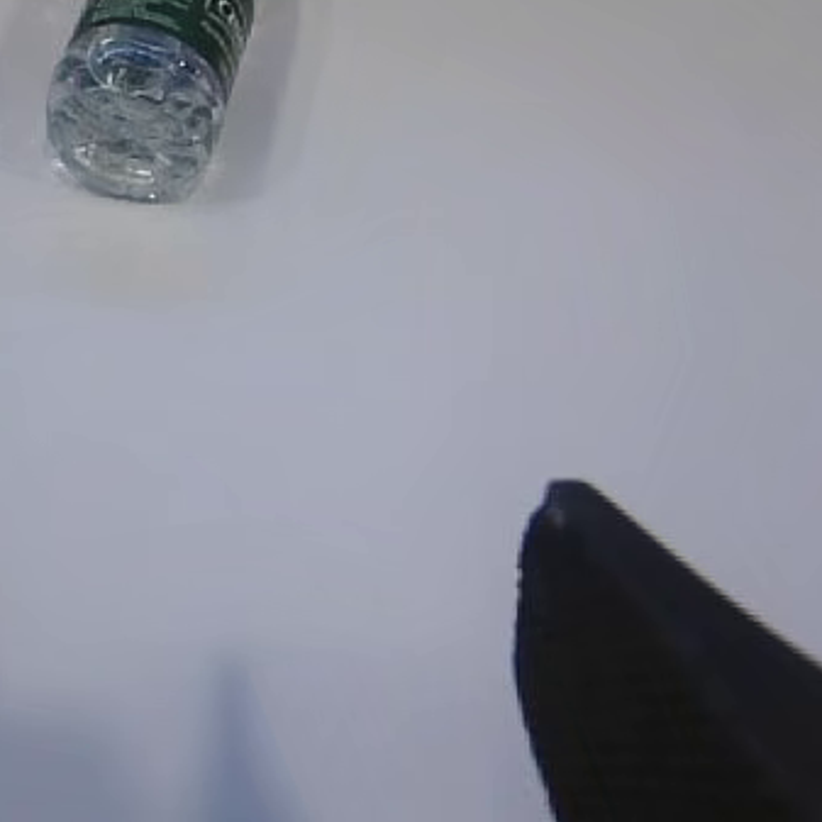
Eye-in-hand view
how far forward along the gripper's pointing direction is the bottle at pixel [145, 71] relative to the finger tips 0.287 m more.
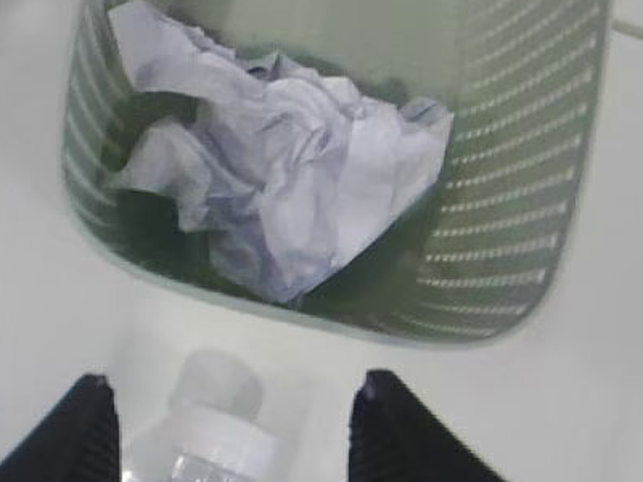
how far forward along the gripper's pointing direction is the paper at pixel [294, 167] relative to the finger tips 0.137 m more.
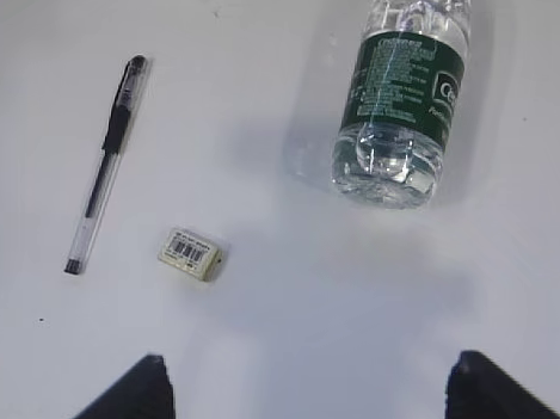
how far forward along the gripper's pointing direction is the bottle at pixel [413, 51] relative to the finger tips 0.223 m more.
